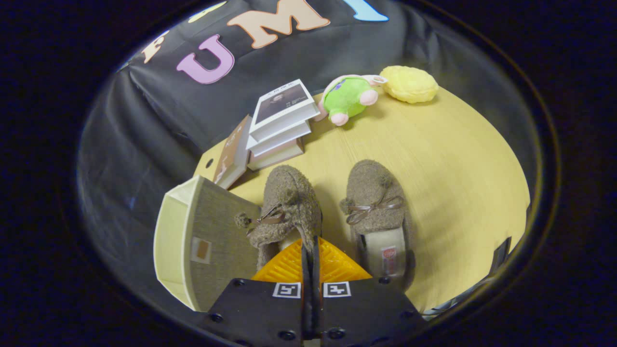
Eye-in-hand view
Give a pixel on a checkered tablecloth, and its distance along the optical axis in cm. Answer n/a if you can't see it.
n/a
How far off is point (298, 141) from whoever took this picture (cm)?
The camera is 36.7 cm from point (298, 141).
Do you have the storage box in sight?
Yes.
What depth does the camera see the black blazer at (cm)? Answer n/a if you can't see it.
n/a
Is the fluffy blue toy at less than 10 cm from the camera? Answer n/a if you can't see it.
n/a
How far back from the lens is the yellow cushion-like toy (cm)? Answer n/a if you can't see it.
27.4 cm, roughly.
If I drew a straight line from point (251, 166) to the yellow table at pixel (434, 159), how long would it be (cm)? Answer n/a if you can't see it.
Roughly 43.0 cm.
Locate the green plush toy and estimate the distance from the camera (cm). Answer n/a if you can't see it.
(349, 99), 30.7 cm
